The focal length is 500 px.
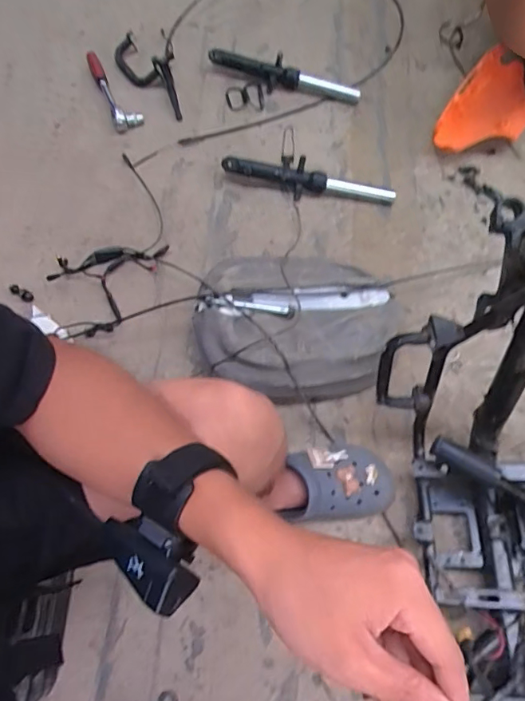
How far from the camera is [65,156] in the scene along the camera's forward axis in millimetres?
971

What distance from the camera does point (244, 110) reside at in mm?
1013

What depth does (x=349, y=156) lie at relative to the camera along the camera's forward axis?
1.011m

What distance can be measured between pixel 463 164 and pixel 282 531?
96.5 centimetres

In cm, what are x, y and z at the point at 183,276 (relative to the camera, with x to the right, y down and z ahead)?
(-13.7, -12.7, 85.9)

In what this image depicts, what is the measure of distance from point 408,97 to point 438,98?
6.8 cm

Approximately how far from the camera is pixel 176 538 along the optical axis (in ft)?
1.021

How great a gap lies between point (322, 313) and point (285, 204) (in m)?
0.266

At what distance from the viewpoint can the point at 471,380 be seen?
0.864 meters

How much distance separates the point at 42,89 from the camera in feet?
3.457

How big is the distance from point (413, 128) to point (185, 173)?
485 mm

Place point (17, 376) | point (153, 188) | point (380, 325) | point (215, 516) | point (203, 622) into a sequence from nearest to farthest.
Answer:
point (215, 516)
point (17, 376)
point (203, 622)
point (380, 325)
point (153, 188)

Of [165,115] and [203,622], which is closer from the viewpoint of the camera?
[203,622]

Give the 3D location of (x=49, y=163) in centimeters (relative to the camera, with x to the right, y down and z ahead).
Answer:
(-41.6, -36.6, 97.4)

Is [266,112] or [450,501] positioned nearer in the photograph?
[450,501]

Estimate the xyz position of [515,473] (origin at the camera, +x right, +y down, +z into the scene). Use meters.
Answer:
(0.378, 0.184, 0.742)

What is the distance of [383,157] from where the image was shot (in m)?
1.025

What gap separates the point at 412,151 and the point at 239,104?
0.369m

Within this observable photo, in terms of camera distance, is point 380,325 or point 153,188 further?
point 153,188

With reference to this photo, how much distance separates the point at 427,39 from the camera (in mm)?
1133

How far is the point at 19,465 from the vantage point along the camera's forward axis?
38.1 centimetres

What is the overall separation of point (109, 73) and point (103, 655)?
3.426ft

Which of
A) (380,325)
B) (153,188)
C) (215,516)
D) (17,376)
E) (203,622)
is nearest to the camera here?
(215,516)
